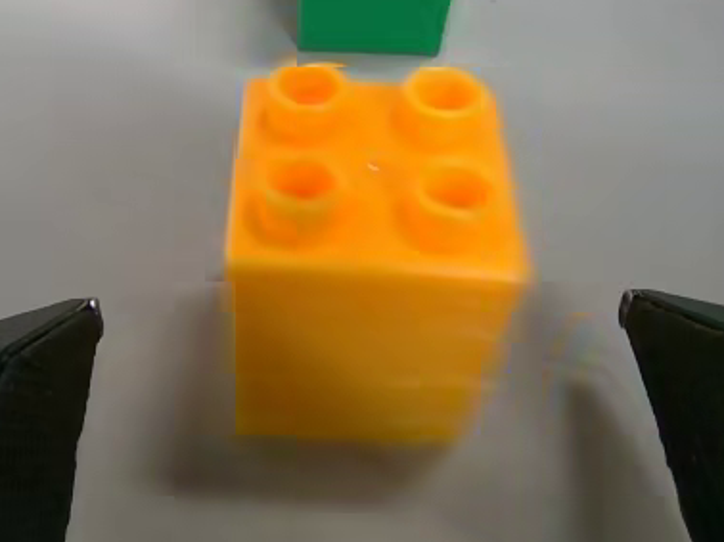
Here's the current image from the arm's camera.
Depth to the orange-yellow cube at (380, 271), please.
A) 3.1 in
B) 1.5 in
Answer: A)
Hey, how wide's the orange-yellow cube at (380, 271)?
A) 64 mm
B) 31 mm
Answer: B)
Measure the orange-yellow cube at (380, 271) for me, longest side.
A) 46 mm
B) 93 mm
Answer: A)
